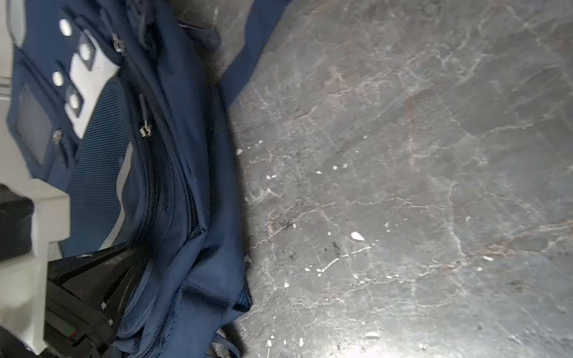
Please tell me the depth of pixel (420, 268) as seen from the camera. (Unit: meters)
0.192 meters.
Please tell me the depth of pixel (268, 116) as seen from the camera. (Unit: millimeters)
254 millimeters.
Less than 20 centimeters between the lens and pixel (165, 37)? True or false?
False.
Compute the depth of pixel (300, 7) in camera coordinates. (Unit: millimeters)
231 millimeters.
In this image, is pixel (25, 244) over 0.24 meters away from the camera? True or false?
False.
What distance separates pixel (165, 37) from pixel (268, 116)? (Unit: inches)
3.6 inches.
